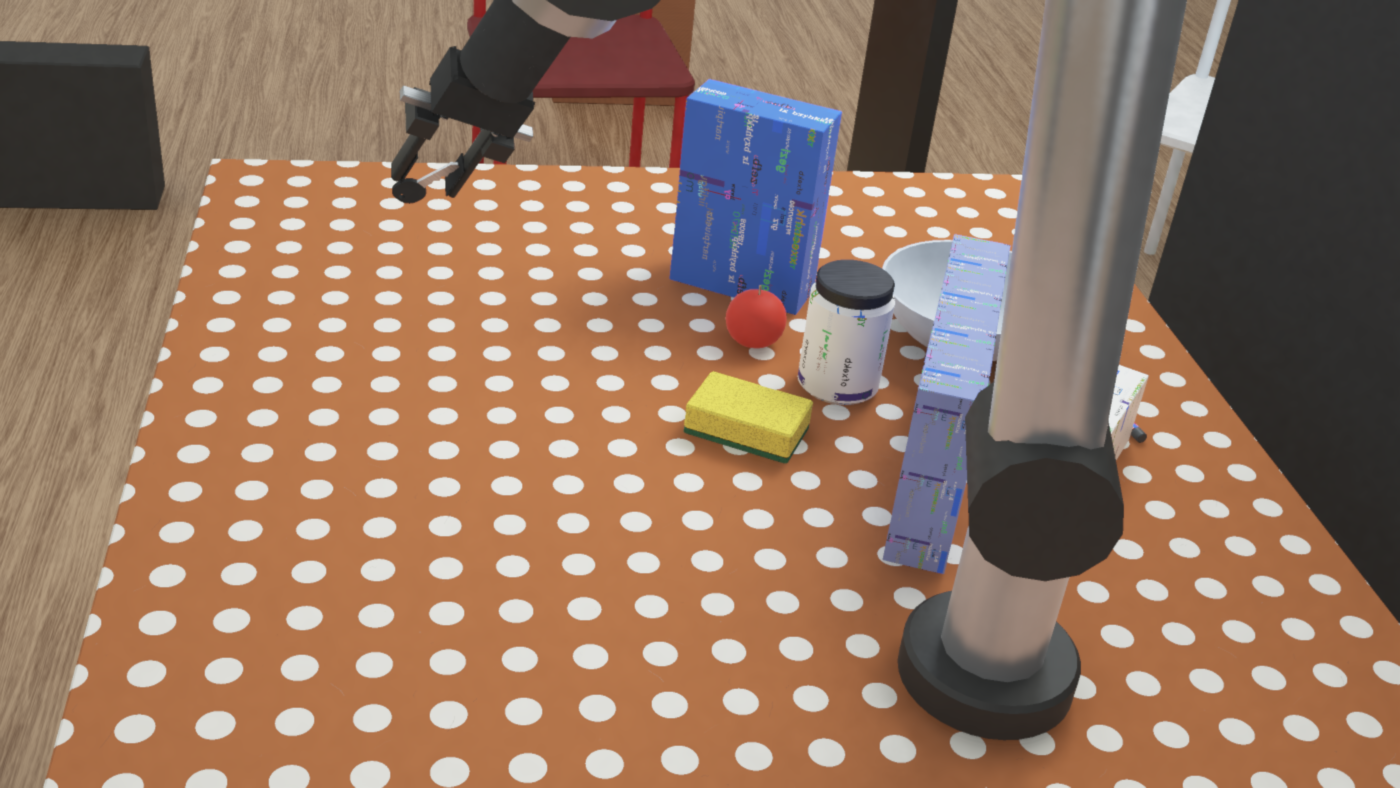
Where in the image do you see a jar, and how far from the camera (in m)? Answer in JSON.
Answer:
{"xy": [846, 332], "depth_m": 1.386}

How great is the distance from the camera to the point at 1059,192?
882 millimetres

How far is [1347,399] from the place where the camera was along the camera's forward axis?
1.633 metres

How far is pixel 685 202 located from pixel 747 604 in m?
0.524

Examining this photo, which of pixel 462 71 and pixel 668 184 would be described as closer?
pixel 462 71

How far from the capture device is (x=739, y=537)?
125.5 cm

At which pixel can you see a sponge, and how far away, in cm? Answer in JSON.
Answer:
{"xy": [748, 417], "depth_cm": 134.8}

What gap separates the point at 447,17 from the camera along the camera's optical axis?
4577 millimetres

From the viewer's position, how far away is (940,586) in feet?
4.023

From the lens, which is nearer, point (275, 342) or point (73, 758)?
point (73, 758)

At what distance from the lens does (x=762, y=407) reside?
1.364 metres

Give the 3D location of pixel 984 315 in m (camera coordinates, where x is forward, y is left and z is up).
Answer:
(1.257, -0.240, 0.066)

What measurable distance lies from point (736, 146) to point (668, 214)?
253mm

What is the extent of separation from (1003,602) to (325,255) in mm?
865

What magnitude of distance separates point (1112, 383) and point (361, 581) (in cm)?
58.9

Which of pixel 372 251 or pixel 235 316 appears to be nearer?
pixel 235 316

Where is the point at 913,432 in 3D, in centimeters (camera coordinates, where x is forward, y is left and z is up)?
(117.3, -16.8, -3.0)

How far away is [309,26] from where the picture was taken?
173.57 inches

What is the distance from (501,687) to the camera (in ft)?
3.559
